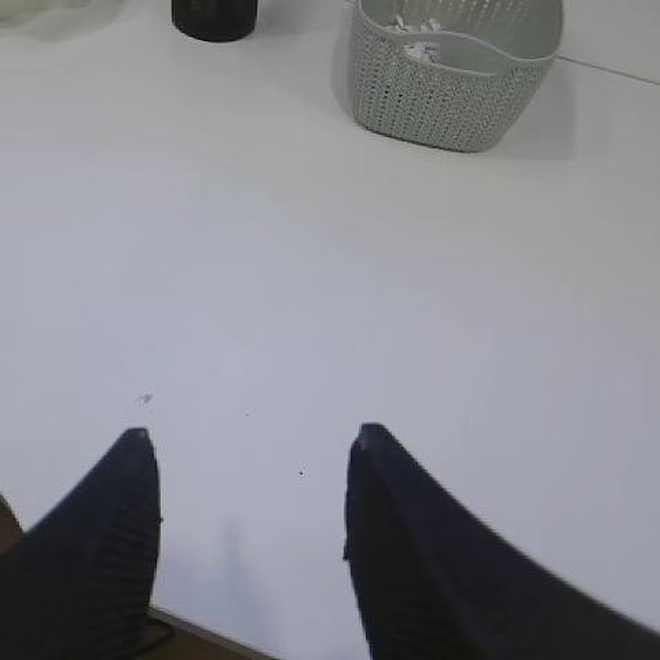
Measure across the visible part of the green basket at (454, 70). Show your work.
Actual span ≈ 14.4 cm
Opposite edges: (347, 76), (545, 76)
Span in the image = 545 - 347 = 198 px
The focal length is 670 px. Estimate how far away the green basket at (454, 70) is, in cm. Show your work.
Depth = focal length × actual span / span in the image = 670 × 14.4 / 198 = 48.7 cm
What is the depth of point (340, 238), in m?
0.471
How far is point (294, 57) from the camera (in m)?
0.609
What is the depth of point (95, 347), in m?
0.395
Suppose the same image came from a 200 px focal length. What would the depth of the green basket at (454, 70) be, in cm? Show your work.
Depth = focal length × actual span / span in the image = 200 × 14.4 / 198 = 14.5 cm
